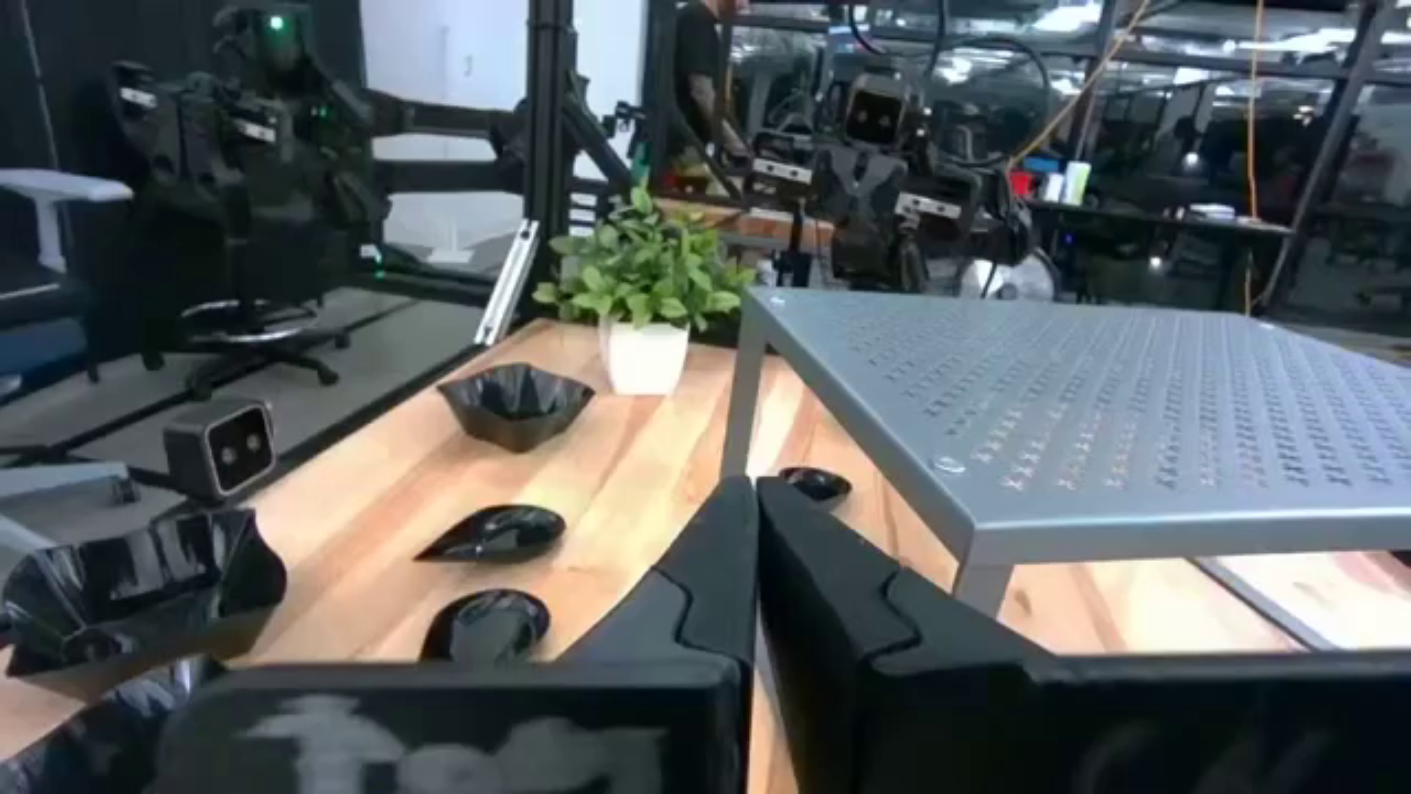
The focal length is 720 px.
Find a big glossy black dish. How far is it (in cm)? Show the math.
Location: (516, 404)
Opposite edges: (448, 383), (569, 424)
Apparent span = sqrt((569 - 448)^2 + (424 - 383)^2) = 128 px
Actual span ≈ 9.2 cm
Distance from the camera = focal length * actual span / apparent span = 720 * 9.2 / 128 = 51.7 cm
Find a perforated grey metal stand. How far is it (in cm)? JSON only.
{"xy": [1085, 433], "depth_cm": 22.4}
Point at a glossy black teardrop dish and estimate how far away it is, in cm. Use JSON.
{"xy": [830, 486], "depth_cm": 48.7}
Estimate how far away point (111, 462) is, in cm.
197.2
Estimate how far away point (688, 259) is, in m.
0.569
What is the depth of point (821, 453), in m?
0.537
